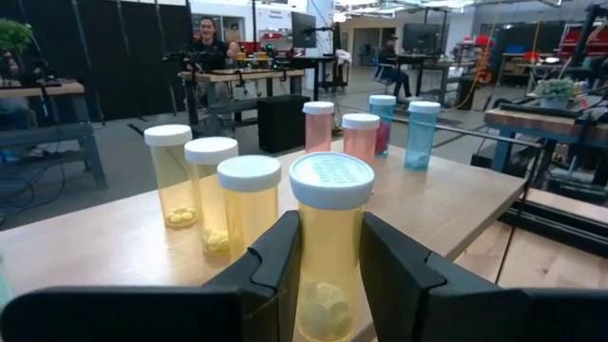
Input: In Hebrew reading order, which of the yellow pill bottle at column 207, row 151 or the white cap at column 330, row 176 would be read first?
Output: the white cap
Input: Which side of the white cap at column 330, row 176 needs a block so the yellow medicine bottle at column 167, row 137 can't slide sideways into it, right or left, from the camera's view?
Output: left
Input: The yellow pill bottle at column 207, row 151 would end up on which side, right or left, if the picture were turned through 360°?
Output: left
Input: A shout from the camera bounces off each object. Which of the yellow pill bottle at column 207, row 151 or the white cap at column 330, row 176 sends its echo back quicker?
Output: the white cap
